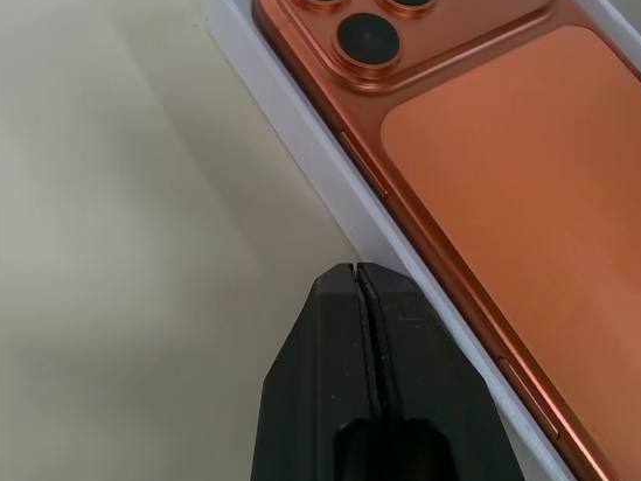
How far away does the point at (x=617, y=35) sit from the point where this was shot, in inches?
Depth: 4.8 inches.
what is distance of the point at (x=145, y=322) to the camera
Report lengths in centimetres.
The camera is 9.8 centimetres from the point at (x=145, y=322).
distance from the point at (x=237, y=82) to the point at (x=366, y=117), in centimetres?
It's about 4.2 centimetres.
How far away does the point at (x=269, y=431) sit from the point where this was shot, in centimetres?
5.7 centimetres from the camera.
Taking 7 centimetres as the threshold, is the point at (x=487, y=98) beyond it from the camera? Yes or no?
Yes
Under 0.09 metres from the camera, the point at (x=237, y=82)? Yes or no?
No
